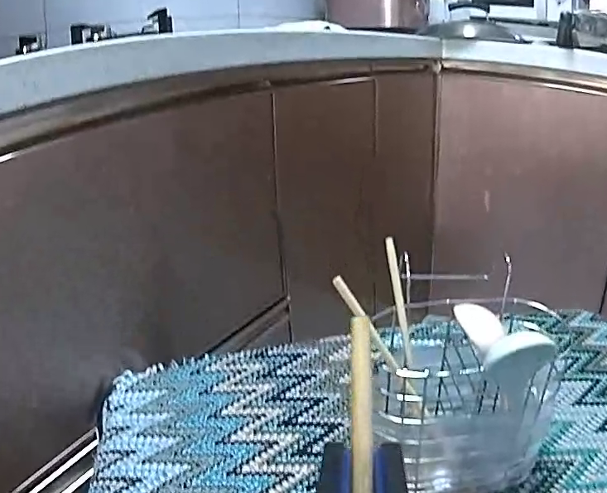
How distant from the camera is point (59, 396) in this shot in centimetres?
45.0

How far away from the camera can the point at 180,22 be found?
3.834ft

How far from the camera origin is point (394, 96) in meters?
0.949

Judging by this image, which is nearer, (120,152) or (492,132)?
(120,152)

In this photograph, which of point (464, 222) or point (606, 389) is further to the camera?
point (464, 222)

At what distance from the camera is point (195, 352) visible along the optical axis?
615mm

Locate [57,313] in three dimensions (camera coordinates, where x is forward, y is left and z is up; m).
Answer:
(0.441, 0.235, -0.055)

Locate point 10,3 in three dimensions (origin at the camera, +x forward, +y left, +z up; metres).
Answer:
(0.801, 0.585, 0.497)

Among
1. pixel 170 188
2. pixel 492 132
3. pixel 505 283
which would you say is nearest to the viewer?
pixel 170 188

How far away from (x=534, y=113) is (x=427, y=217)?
36.0cm

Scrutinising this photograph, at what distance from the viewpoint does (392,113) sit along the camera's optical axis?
95.4cm

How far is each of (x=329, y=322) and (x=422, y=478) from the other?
57.5 cm

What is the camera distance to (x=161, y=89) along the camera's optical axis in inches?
19.74

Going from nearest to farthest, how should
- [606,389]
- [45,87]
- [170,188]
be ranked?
1. [45,87]
2. [606,389]
3. [170,188]

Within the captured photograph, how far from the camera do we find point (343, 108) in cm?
80.1

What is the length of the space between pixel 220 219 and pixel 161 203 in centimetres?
10.0

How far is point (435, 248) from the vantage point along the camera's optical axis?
4.132 feet

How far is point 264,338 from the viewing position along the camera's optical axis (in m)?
0.731

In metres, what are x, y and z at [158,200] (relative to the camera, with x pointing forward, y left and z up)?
(0.530, 0.155, 0.052)

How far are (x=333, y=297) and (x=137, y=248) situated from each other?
17.46 inches

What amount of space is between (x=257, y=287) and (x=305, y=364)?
0.698 ft

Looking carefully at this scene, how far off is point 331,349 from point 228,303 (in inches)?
7.11

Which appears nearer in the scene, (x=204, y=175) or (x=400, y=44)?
(x=204, y=175)
